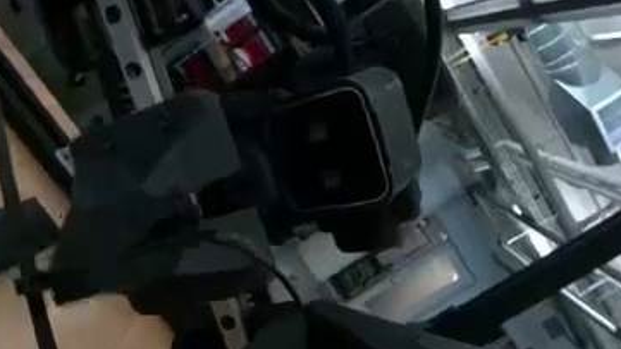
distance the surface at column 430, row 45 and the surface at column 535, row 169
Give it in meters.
5.012 m
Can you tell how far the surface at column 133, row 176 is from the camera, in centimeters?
17.7 cm
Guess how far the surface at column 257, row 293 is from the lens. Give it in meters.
0.221 m
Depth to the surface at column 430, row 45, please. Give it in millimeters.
256 mm
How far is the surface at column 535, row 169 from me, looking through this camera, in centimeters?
492.1 cm
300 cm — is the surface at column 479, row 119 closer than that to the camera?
no
